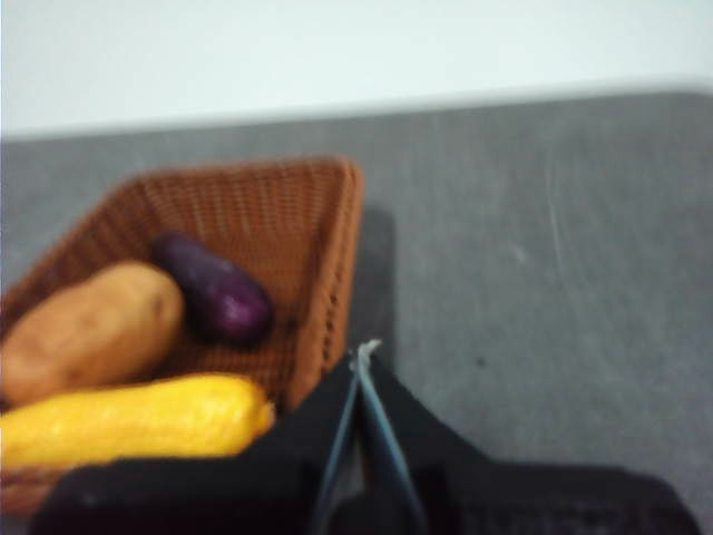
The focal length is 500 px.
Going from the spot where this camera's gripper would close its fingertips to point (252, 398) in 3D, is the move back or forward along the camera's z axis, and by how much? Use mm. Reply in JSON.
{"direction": "forward", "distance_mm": 84}

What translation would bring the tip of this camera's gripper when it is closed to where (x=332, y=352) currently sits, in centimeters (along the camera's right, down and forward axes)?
(-1.4, 1.2, 8.4)

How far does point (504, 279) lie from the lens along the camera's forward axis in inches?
13.86

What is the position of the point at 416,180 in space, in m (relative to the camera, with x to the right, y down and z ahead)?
(0.050, -0.086, 0.499)

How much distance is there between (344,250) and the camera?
0.293 m

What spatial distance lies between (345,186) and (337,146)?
251mm

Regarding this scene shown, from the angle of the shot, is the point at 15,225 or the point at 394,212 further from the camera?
the point at 15,225

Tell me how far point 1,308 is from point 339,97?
0.542m

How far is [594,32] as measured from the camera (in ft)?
2.137

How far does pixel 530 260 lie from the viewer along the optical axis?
1.208 ft

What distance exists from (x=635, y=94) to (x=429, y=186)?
1.197ft

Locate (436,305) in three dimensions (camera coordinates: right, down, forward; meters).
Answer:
(0.047, 0.027, 0.336)

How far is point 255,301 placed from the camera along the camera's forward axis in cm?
28.0

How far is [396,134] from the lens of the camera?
2.016ft

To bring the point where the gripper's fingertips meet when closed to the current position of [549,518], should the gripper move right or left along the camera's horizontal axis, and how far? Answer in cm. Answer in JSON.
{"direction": "right", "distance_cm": 2.0}

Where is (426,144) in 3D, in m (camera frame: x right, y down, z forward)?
(0.070, -0.139, 0.576)

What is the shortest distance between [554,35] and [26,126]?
2.510ft

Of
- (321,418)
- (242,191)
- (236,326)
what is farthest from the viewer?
(242,191)

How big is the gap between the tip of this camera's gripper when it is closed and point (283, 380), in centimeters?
15.4

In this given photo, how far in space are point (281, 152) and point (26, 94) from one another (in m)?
0.425

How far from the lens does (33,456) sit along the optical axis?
0.202 metres

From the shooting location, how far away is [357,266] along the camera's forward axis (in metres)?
0.382

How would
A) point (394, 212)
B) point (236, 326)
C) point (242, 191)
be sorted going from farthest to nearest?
point (394, 212), point (242, 191), point (236, 326)

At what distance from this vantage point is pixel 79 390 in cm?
23.7

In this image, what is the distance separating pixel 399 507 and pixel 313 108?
701 mm

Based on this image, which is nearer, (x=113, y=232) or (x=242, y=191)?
(x=113, y=232)

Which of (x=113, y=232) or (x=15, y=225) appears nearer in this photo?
(x=113, y=232)
